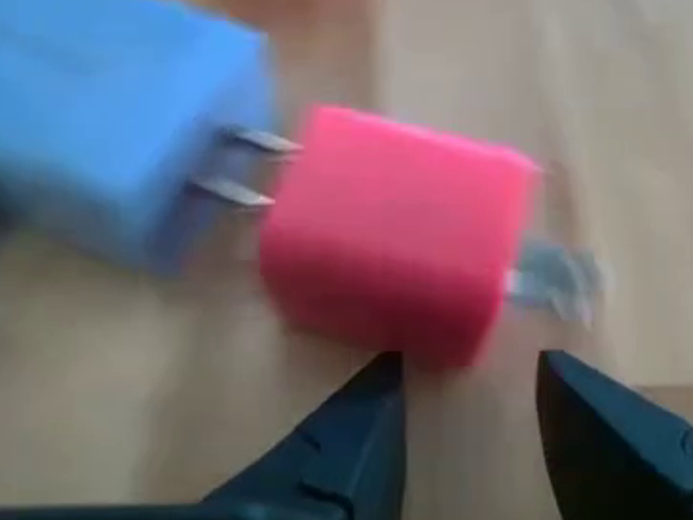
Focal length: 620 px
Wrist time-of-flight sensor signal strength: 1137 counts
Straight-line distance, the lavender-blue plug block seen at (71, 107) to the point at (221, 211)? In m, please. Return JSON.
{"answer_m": 0.034}
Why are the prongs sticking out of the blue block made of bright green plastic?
They aren't green; the prongs on the blue block look silvery and metallic.
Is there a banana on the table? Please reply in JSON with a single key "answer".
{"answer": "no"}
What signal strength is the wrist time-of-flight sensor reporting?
The wrist time-of-flight sensor reports a signal strength of 1137 counts.
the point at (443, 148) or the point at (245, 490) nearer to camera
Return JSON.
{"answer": "point at (245, 490)"}
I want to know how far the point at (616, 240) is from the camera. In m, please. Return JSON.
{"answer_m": 0.134}
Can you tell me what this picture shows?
A blurry close-up shows a pink plug-like block and a blue one with metal prongs on a wooden-looking surface, with dark gripper fingers at the bottom edge.
